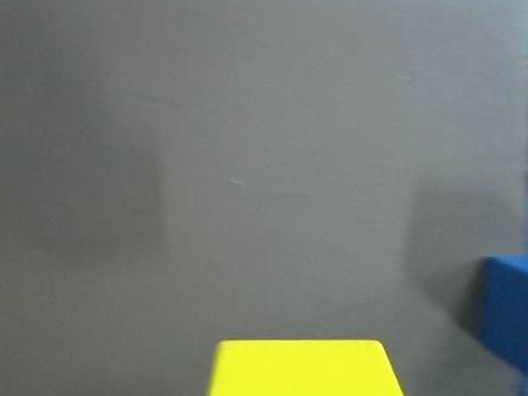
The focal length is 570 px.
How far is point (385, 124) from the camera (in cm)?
29.6
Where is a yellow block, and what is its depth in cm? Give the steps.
Position in the image: (275, 390)
Endpoints: (208, 389), (400, 389)
Apparent span = 400 - 208 = 192 px
Actual span ≈ 4.8 cm
Depth = focal length × actual span / apparent span = 570 × 4.8 / 192 = 14.2 cm
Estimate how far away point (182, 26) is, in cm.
27.1
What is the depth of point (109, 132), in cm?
26.7
